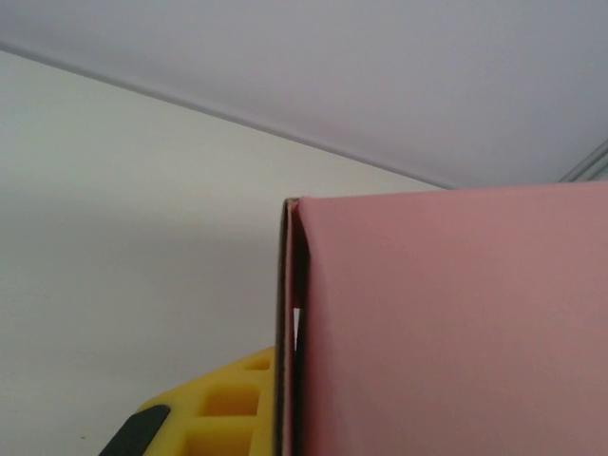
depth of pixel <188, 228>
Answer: It's 345 mm away.
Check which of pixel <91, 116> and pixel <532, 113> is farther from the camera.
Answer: Pixel <532, 113> is the more distant one.
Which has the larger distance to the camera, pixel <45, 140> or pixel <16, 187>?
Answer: Pixel <45, 140> is the more distant one.
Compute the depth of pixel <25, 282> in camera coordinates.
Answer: Estimated at 250 mm.
